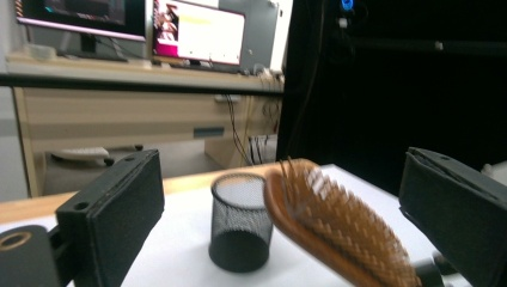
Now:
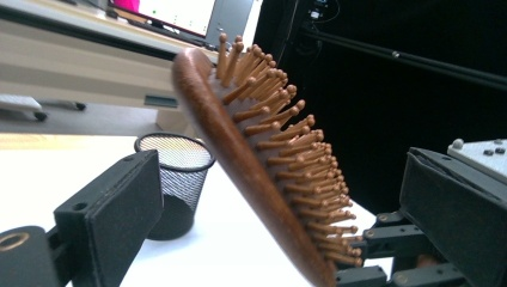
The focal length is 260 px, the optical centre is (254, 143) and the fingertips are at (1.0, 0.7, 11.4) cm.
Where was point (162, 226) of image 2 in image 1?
[238, 259]
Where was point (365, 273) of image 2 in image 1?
out of view
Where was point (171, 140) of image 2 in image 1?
[238, 180]
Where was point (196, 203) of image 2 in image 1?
[270, 238]
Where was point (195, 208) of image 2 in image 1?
[269, 242]
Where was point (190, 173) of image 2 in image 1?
[260, 211]
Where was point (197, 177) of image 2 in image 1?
[268, 214]
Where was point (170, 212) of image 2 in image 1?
[246, 246]
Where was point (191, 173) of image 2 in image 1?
[261, 211]
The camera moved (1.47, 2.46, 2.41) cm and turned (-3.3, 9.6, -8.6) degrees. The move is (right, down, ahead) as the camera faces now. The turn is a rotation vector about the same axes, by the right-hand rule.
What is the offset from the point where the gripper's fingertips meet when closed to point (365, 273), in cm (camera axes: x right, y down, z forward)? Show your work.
In image 1: out of view, so can't triangulate
Estimated depth: about 15.6 cm
Right of the camera = (x - centre x) * depth / focal length = (365 - 254) * 15.6 / 260 = 6.7 cm
Down from the camera = (y - centre y) * depth / focal length = (273 - 143) * 15.6 / 260 = 7.8 cm
From the fingertips = (right, down, depth) - fingertips = (6.7, 7.8, 15.6) - (1.0, 0.7, 11.4) = (5.7, 7.1, 4.2) cm
Between the fingers? no
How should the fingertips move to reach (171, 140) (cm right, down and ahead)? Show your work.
In image 1: (238, 180)
Lens distortion: small
Corrected for the turn = (238, 180) rotated by (3.3, -9.6, 8.6) degrees = (189, 159)
Parallax in y = 159 - 140 = 19 px
Pixels from centre = 159 - 143 = 16 px
Depth = (focal length * move down - pixels from centre * move ahead) / parallax = (260 * 2.46 - 16 * 2.41) / 19 = (639.6 - 38.56) / 19 = 601.04 / 19 = 31.6 cm
Right of the camera = (x - centre x) * depth / focal length = (171 - 254) * 31.6 / 260 = -10.1 cm
Down from the camera = (y - centre y) * depth / focal length = (140 - 143) * 31.6 / 260 = -0.4 cm
From the fingertips = (right, down, depth) - fingertips = (-10.1, -0.4, 31.6) - (1.0, 0.7, 11.4) = (-11.1, -1.1, 20.2) cm
Between the fingers? no
